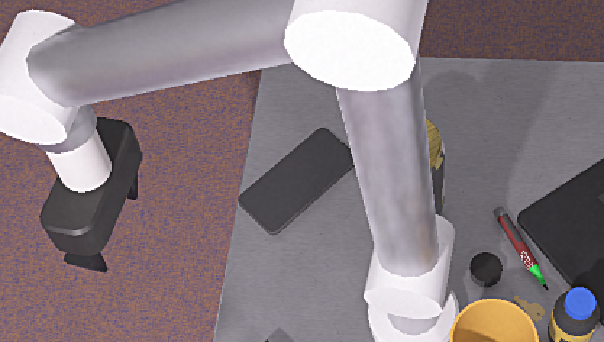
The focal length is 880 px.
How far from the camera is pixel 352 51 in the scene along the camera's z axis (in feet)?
1.64

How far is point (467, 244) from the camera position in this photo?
1044 mm

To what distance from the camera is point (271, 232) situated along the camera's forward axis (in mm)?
1077

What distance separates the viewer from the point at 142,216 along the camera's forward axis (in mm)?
1833

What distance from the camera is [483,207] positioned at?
1.06 m

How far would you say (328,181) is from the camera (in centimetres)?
109.9

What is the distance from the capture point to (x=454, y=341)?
0.91 metres

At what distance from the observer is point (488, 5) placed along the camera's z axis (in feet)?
6.49

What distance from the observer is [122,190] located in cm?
89.5
